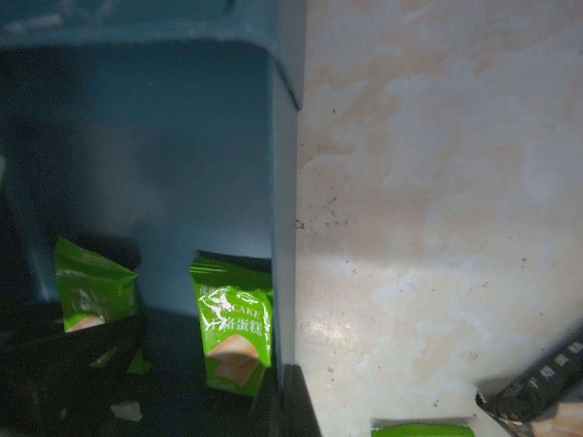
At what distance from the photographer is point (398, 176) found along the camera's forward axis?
0.383 ft

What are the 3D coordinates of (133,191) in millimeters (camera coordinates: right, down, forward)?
(-85, -13, 129)

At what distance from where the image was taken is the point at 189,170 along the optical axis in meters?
0.123

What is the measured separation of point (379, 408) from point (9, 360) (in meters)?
0.188

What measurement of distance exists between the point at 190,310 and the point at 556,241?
0.184m

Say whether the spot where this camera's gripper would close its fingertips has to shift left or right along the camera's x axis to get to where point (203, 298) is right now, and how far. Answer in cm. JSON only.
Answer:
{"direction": "left", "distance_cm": 4.5}

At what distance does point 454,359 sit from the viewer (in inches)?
5.19

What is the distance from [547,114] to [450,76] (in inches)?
1.56

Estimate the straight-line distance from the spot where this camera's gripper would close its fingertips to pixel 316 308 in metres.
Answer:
0.048

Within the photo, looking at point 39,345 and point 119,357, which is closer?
point 39,345

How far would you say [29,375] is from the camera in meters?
0.098

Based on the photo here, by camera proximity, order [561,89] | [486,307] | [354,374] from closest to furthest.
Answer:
1. [561,89]
2. [486,307]
3. [354,374]

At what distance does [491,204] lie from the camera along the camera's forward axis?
11.3 centimetres

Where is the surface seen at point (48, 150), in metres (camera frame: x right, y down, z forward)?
(-0.134, -0.035, 0.131)

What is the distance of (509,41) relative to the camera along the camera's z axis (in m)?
0.099

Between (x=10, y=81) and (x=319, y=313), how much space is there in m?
0.201

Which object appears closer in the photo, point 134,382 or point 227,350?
point 227,350

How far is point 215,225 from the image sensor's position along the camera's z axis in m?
0.127

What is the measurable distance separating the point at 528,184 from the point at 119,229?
20.2cm

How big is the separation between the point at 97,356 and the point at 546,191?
22.7 centimetres

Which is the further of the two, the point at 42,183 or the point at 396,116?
the point at 42,183

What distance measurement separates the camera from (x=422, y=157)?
113mm

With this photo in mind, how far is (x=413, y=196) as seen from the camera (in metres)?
0.117

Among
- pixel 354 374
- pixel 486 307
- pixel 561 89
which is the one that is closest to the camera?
pixel 561 89

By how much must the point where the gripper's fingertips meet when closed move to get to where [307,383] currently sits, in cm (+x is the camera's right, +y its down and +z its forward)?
(0.8, 4.3, 5.8)

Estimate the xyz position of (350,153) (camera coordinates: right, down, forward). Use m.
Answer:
(0.028, -0.028, 0.118)

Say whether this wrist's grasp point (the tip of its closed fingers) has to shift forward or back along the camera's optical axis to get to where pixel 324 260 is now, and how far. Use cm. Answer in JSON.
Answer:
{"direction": "forward", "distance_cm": 3.9}
